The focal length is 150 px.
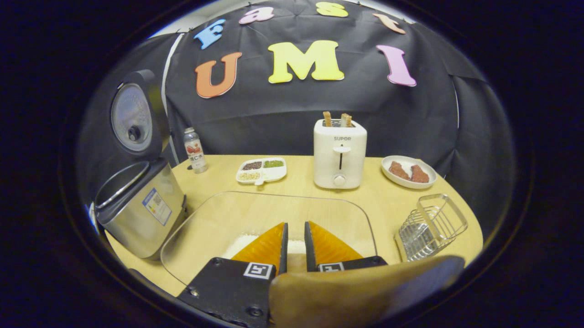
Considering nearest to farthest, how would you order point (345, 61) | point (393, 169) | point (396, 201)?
point (396, 201)
point (393, 169)
point (345, 61)

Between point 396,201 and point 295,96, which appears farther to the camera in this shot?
point 295,96

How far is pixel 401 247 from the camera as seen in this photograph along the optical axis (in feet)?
0.496

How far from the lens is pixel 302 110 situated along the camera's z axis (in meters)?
0.616

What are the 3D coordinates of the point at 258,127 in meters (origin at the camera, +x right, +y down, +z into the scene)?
(-0.169, -0.220, 0.675)

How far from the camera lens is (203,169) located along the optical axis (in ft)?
1.615

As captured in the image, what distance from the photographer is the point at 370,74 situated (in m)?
0.475

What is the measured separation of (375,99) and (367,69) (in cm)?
17.6

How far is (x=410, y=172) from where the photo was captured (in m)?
0.374

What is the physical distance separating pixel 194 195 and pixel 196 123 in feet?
1.757

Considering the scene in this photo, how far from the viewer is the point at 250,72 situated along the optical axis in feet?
1.822

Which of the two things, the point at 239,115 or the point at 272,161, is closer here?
the point at 272,161

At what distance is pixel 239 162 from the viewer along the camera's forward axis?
22.36 inches

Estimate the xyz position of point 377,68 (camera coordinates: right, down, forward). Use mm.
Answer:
(399, -533, 449)

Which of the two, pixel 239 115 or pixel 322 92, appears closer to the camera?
pixel 322 92

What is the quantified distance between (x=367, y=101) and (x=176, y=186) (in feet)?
2.484

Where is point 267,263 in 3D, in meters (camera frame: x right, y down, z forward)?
(-0.015, 0.063, 0.066)

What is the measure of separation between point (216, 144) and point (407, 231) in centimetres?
85.7

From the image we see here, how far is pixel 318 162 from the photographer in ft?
1.130

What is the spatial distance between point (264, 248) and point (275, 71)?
75.6 cm

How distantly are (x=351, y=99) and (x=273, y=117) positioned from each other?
0.374m

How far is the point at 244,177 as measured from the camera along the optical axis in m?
0.425

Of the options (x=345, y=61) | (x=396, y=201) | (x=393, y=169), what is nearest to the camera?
(x=396, y=201)
